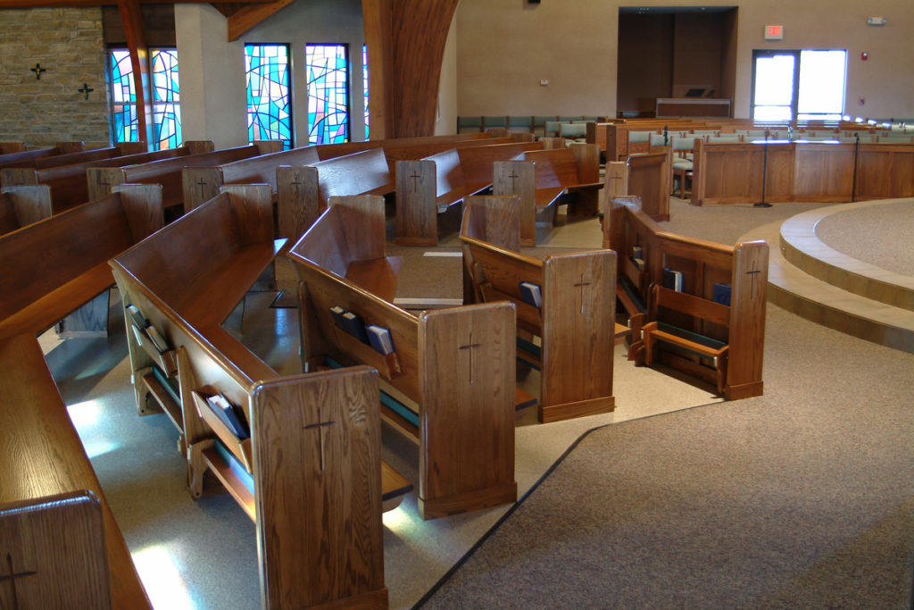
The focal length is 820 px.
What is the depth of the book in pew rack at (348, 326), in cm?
279.9
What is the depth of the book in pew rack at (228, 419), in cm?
199.4
